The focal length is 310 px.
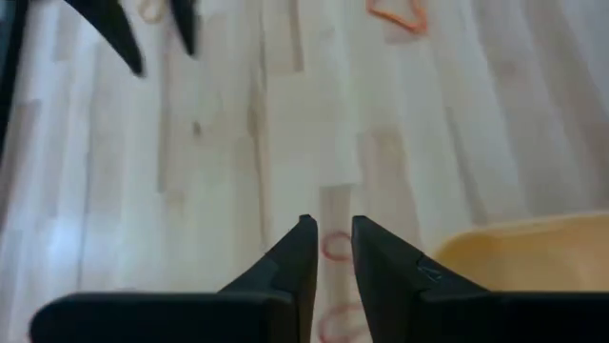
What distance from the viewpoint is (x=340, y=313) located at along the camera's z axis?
10.45 inches

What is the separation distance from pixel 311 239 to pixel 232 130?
0.878ft

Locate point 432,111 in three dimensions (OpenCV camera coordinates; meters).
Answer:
(0.119, -0.059, 0.291)

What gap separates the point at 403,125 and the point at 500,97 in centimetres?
9.0

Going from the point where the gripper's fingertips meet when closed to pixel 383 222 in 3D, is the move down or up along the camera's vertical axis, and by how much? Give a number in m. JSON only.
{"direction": "down", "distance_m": 0.024}

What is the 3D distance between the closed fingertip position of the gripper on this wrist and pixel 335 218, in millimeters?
179

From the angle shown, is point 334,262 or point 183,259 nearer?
point 334,262

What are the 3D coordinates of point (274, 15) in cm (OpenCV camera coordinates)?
(-3.8, -18.5, 35.8)

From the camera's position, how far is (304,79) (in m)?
0.329

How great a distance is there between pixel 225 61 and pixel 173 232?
200mm

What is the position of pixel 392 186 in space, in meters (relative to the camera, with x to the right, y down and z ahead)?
(0.078, 0.011, 0.282)

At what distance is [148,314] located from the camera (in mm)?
36

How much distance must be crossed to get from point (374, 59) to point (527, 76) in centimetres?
14.1

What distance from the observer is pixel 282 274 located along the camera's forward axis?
6.5 centimetres

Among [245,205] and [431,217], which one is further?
[245,205]

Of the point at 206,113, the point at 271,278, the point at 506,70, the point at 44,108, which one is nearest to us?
the point at 271,278

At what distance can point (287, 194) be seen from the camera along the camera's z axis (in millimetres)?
301

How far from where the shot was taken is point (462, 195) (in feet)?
0.878

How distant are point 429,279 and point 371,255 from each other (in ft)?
0.065

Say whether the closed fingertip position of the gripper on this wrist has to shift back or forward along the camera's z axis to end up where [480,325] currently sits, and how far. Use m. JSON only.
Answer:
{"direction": "back", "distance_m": 0.070}

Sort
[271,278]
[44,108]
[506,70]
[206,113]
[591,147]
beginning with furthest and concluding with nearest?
[44,108] > [206,113] > [506,70] > [591,147] > [271,278]

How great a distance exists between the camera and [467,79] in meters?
0.292

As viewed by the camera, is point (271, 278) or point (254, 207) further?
point (254, 207)

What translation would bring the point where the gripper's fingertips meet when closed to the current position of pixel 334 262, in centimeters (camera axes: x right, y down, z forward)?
(1.4, 6.0, 16.7)

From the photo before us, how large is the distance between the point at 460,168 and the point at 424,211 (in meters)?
0.050

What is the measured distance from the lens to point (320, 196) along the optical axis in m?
0.294

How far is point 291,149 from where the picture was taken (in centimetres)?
31.2
